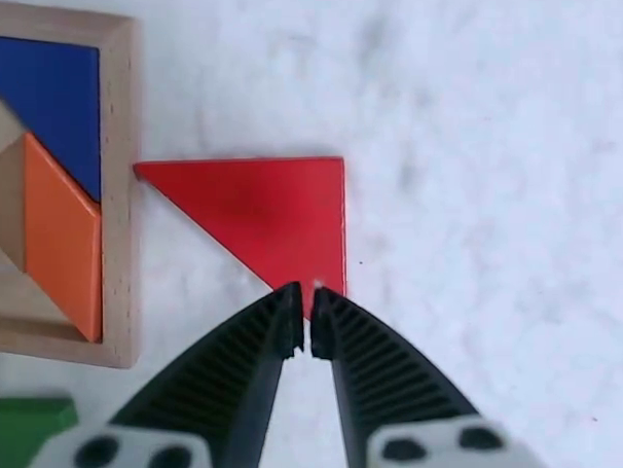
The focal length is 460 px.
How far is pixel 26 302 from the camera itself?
17.1cm

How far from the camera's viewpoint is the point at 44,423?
0.597 feet

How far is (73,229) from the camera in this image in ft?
0.51

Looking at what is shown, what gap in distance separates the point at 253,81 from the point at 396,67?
46mm

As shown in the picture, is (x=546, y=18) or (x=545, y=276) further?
(x=545, y=276)

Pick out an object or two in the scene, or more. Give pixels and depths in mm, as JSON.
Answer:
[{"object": "red triangle", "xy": [273, 212], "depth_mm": 154}]

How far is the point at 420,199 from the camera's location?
6.27 inches

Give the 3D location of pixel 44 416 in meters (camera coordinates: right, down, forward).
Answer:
(-0.102, 0.070, 0.181)

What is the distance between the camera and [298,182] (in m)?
0.15

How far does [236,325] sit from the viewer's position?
0.11 m

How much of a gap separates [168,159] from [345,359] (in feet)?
0.31

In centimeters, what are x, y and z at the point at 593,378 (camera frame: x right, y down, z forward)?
(11.0, 5.6, 17.8)

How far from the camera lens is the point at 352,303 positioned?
12.2 cm

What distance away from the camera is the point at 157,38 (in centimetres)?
14.7

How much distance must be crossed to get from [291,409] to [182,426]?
10.9 cm

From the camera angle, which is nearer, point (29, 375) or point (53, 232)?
point (53, 232)

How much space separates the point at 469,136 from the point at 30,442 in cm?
20.2
